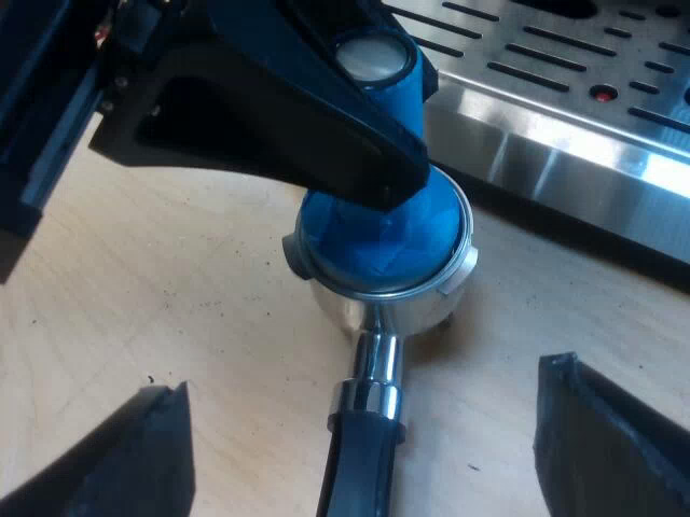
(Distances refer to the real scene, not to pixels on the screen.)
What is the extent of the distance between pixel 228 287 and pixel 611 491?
226mm

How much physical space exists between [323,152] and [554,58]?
0.164 m

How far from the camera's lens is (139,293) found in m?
0.296

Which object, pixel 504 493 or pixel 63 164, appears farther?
pixel 504 493

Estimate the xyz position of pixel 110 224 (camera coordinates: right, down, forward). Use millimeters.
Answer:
(-120, -22, 324)

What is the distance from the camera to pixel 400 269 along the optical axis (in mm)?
204

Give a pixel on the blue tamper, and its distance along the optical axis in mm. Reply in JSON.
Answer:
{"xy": [410, 242], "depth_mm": 202}

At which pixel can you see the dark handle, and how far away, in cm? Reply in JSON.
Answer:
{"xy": [361, 463], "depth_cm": 20.4}

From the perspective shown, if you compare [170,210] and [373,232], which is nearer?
[373,232]

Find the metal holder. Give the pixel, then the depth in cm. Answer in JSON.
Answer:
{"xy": [372, 307], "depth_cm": 21.3}

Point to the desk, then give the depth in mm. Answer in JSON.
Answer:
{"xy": [162, 280], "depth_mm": 299}

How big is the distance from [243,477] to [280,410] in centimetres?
2.8

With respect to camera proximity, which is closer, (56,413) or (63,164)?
(63,164)

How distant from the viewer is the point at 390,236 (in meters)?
0.199

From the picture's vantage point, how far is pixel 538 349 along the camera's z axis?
0.854ft

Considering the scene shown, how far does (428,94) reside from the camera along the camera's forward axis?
18.6 cm

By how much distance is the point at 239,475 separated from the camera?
0.239 m

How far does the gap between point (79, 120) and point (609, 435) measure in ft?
0.341

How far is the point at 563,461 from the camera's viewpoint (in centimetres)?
10.2

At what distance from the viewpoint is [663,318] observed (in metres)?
0.264

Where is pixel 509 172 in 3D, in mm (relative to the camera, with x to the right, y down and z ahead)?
(64, -40, 274)
